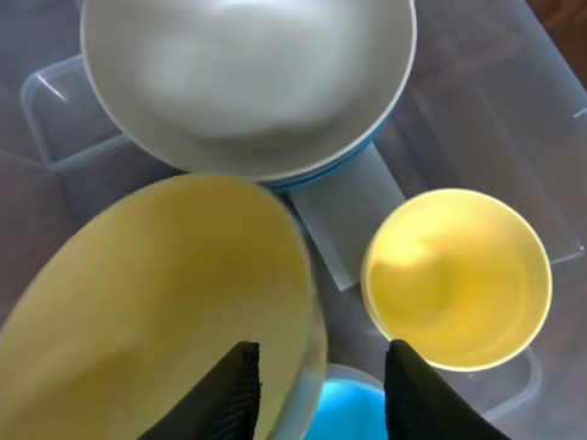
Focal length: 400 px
Measured sideways from the fingers, the position of the container at (497, 130) is five inches right.
For the fingers to line up with the pale yellow cup at (459, 279), the hand should shift three inches right.
The approach-axis offset between the TCP and the container at (497, 130) is nine inches.
The approach depth from the fingertips to the pale yellow cup at (459, 279) is about five inches.
